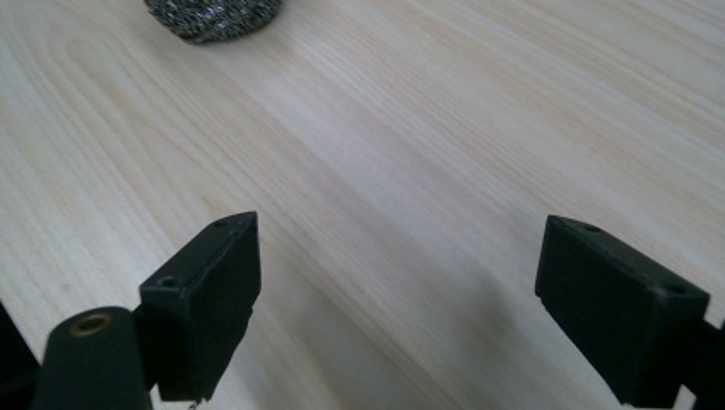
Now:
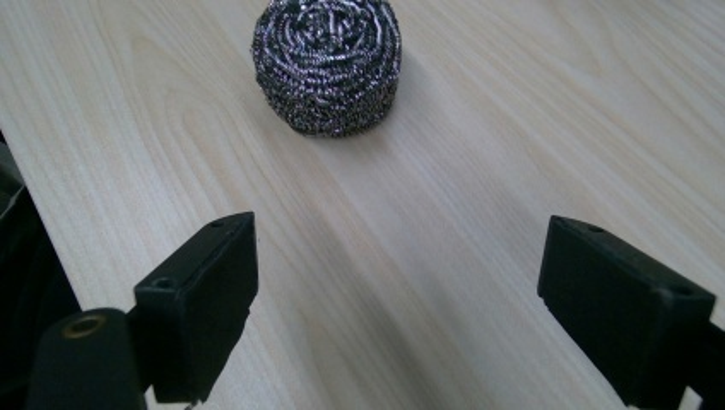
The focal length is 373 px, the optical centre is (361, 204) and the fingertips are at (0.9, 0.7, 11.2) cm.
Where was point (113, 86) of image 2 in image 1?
out of view
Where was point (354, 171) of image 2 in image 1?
[264, 78]
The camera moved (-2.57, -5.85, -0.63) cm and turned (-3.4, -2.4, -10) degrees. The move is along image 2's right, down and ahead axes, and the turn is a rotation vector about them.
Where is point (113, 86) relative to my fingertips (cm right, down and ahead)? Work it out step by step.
Match in image 1: out of view, so can't triangulate
Depth by eye: about 17.0 cm
Right of the camera: about -11.4 cm
Down from the camera: about -5.5 cm
From the fingertips = (right, down, depth) - fingertips = (-11.4, -5.5, 17.0) - (0.9, 0.7, 11.2) = (-12.3, -6.2, 5.8) cm
Would the fingertips close on that exact spot? no
